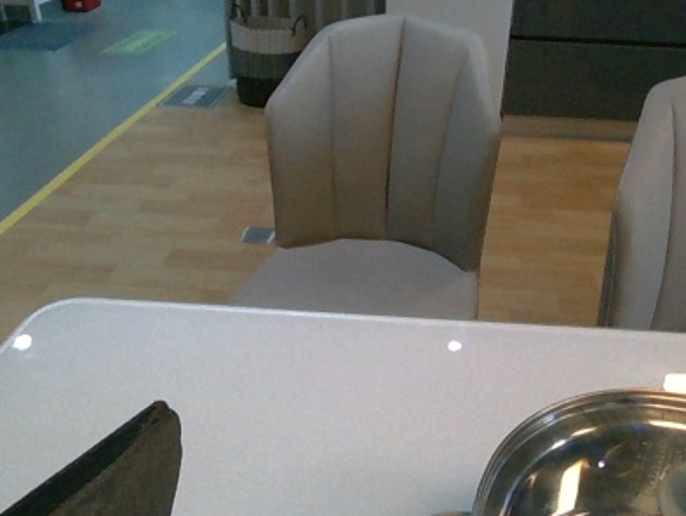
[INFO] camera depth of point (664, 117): 1013mm
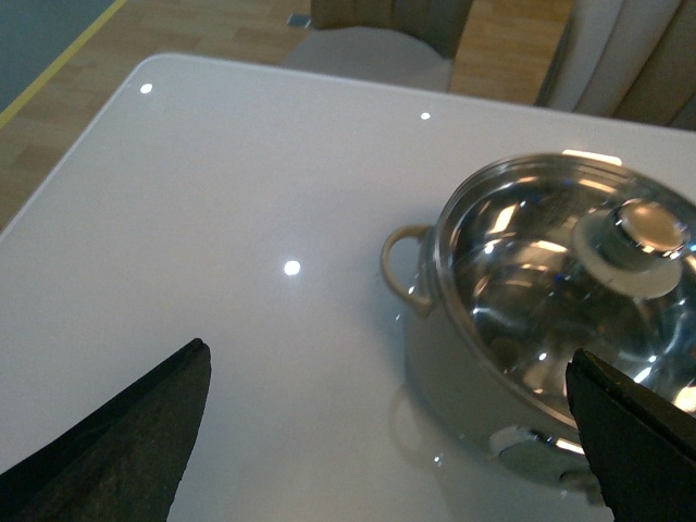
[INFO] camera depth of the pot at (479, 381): 278mm
